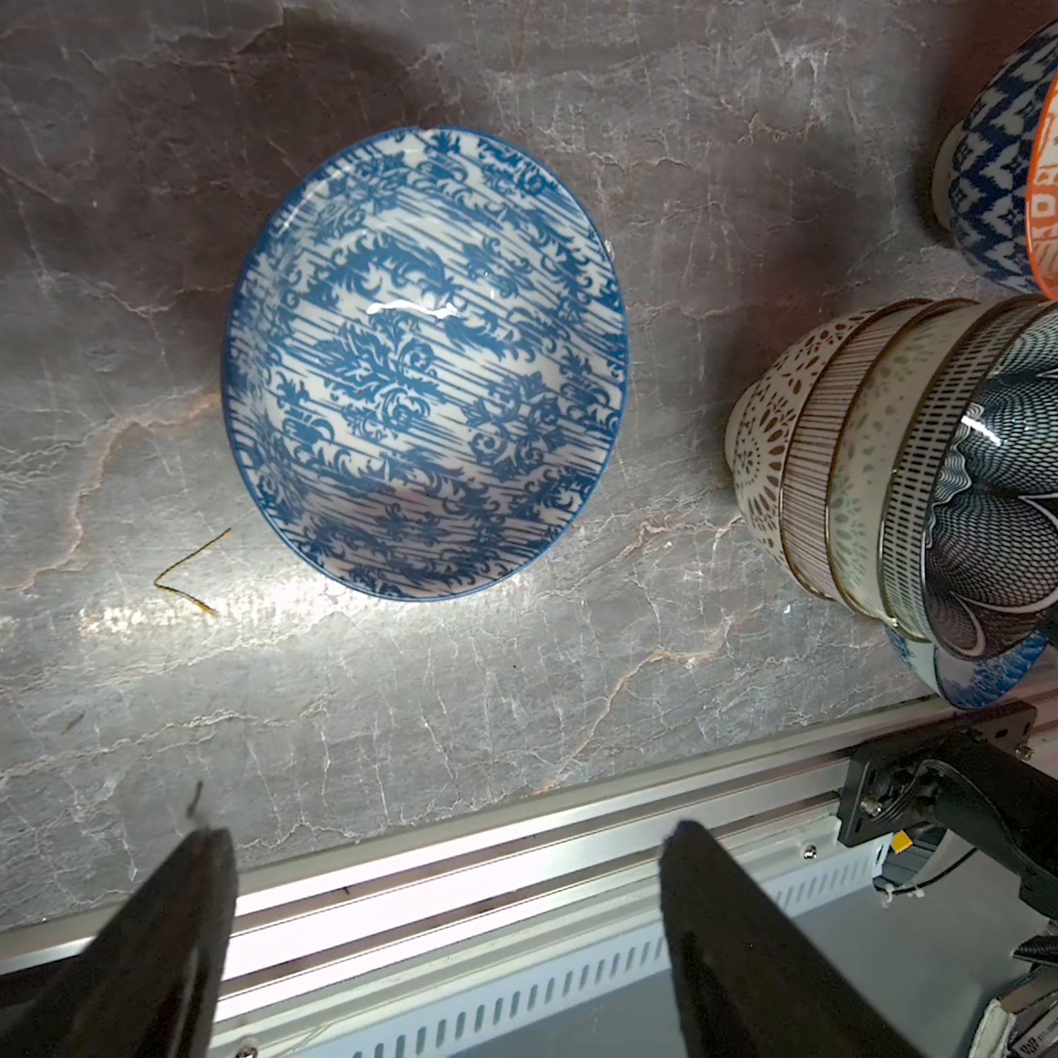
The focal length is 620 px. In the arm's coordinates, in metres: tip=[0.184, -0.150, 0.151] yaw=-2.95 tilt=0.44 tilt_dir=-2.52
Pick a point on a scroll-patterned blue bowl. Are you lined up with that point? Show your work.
Scroll-patterned blue bowl: pixel (426, 363)
Spot straight below the gripper: (290, 549)
Error right in the picture ≈ 0.049 m
Error up in the picture ≈ 0.060 m
Picture right, in the arm's axes = (cos(yaw), sin(yaw)) = (cos(-2.95), sin(-2.95)) = (-0.982, -0.190)
Picture up, in the arm's axes = (-sin(yaw), cos(yaw)) = (0.190, -0.982)
Move = error right × picture right + error up × picture up = 0.049 × (-0.982, -0.190) + 0.060 × (0.190, -0.982) = (-0.037, -0.068) m
Target = tip + move = (0.184, -0.150) + (-0.037, -0.068) = (0.147, -0.218) m
Distance to move = √((-0.037)² + (-0.068)²) = 0.077 m
Lined up (within 0.02 m)? 0.077 ≥ 0.02, so no
